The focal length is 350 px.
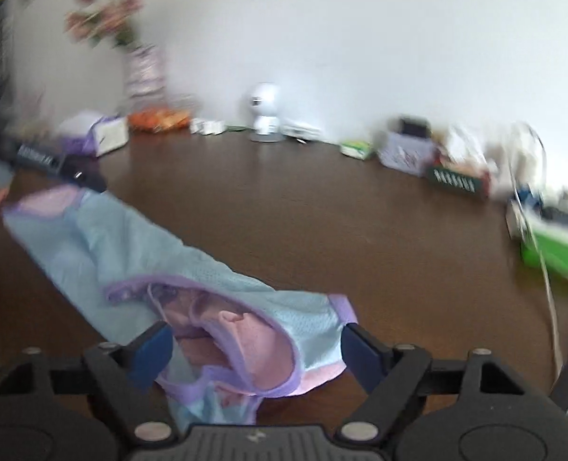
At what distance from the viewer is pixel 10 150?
9.69 inches

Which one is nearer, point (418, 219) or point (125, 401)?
point (125, 401)

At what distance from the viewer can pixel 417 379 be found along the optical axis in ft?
0.24

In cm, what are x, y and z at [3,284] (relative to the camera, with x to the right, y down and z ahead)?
(-28.5, 5.3, 27.4)

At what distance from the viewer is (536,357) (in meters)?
0.25

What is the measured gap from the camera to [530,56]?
0.46 meters

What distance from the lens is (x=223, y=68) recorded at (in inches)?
33.87

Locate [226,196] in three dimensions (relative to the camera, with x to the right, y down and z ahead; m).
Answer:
(-0.080, -0.048, 0.492)

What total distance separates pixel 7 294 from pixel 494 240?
59.9cm

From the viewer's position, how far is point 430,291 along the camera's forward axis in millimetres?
330

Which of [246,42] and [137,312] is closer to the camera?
[137,312]

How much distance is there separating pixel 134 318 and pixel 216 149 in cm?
51.4

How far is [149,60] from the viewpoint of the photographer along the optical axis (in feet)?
2.93

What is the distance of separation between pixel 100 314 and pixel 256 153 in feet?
1.61

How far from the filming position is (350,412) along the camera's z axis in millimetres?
205

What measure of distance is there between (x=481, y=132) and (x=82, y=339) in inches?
27.54

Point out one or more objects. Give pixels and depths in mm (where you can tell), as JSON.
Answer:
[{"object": "small light-blue mesh garment", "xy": [145, 253]}, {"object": "dark wooden table", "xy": [330, 225], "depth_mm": 434}, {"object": "green box", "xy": [566, 258]}]

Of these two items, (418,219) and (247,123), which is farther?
(247,123)
